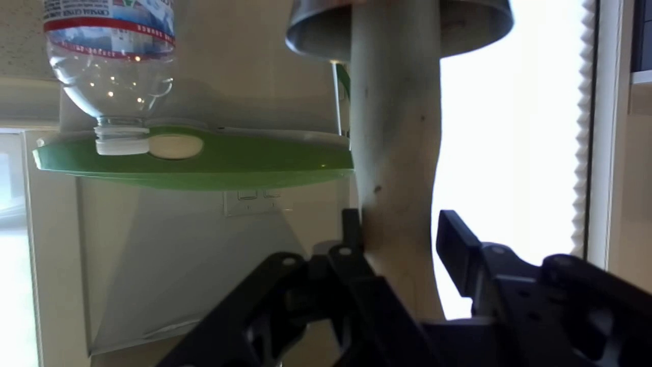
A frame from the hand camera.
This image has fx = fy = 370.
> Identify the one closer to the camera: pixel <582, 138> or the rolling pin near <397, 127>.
the rolling pin near <397, 127>
